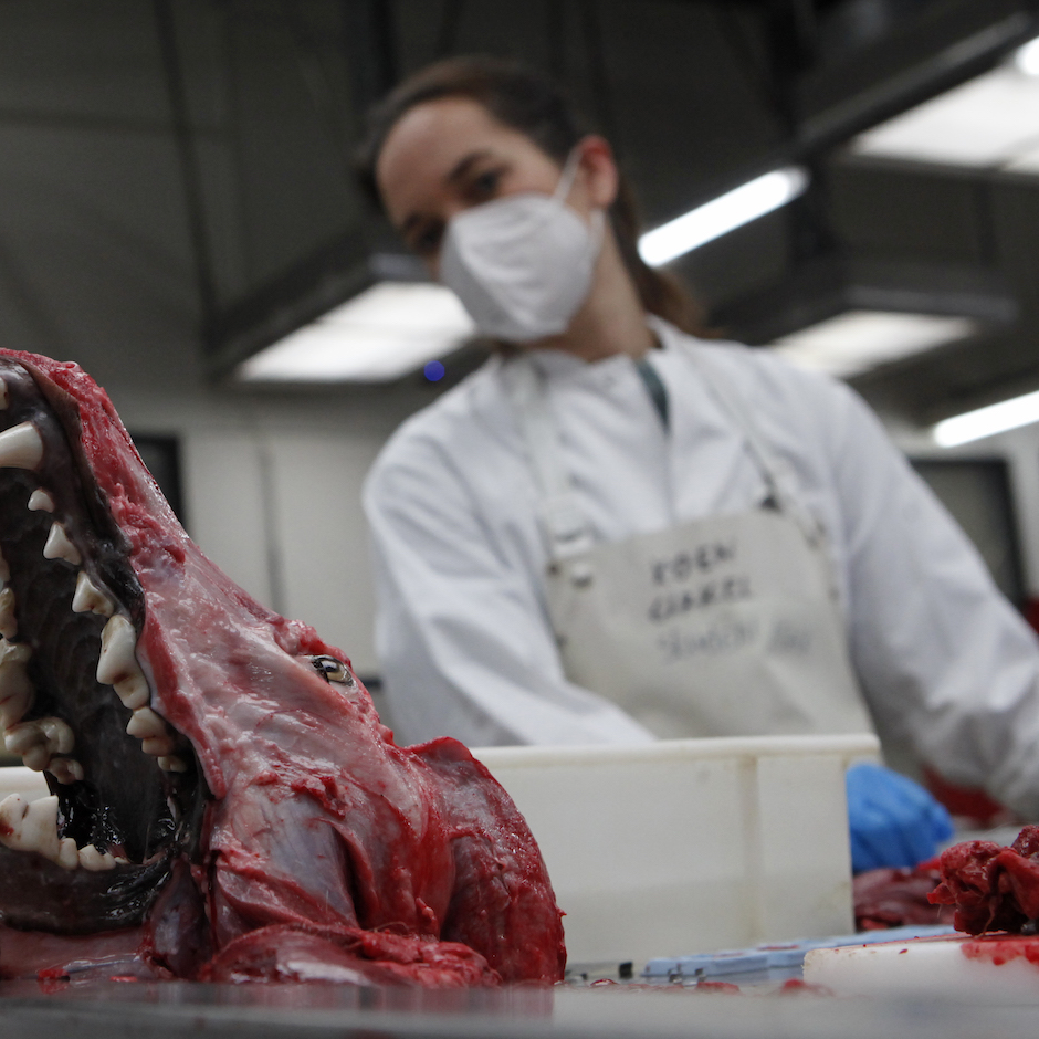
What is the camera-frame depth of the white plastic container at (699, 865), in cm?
95.1
